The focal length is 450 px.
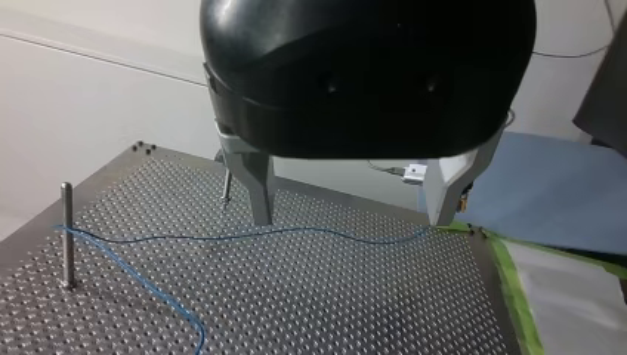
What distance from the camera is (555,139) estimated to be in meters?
1.388

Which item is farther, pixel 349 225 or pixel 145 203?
pixel 349 225

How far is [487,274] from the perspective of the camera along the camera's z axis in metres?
0.871

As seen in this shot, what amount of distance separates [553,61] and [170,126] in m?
1.302

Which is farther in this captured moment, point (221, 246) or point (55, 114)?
point (55, 114)

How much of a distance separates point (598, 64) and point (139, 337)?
161.4cm

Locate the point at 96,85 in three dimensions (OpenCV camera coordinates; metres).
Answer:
(-0.719, -0.345, 1.463)

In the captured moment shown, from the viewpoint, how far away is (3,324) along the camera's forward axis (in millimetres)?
528

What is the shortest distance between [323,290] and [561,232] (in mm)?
681

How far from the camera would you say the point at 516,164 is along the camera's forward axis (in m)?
1.279

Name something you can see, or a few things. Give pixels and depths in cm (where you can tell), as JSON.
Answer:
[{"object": "perforated table", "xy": [333, 311], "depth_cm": 67.8}, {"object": "upright post", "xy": [67, 237], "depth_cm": 56.9}, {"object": "blue cable", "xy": [296, 231]}]

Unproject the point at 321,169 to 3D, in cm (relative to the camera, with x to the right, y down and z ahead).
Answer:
(1.0, -7.5, 151.6)

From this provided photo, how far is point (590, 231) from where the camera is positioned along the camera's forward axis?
3.567 feet

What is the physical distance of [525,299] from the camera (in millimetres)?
826

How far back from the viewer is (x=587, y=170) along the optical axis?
1278mm

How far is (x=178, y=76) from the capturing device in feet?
4.678

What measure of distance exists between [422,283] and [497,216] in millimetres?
418

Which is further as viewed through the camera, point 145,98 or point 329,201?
point 145,98
